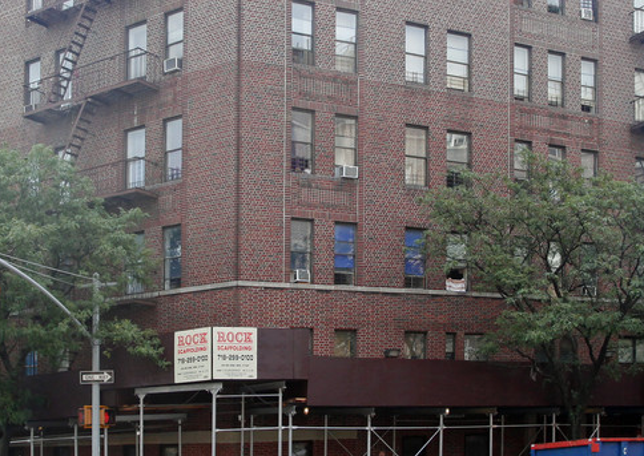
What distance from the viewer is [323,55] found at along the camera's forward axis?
43.0 metres

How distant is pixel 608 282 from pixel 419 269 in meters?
5.77

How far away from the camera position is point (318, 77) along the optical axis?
42.8 m

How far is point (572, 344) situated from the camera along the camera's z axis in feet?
141

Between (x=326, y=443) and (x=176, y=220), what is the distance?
801 centimetres

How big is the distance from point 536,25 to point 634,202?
9587mm

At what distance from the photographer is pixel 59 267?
132 ft

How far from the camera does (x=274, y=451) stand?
1634 inches

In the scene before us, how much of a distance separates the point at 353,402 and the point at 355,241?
5454mm

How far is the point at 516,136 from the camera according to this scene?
4740 centimetres

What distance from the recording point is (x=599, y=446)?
36210 mm

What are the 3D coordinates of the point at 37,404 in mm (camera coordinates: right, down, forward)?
(-8557, 5337, 42652)

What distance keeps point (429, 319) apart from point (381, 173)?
4764 mm

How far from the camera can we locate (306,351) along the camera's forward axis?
3950 cm

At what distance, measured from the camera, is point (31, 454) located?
4454 cm

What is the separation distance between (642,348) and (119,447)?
1806 cm

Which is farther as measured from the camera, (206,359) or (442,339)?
(442,339)

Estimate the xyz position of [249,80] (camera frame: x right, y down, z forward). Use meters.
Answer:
(-2.10, -4.29, 41.09)

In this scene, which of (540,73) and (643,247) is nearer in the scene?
(643,247)

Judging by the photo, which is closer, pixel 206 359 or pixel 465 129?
pixel 206 359

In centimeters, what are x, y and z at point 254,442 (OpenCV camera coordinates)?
(-197, 624, 4172)
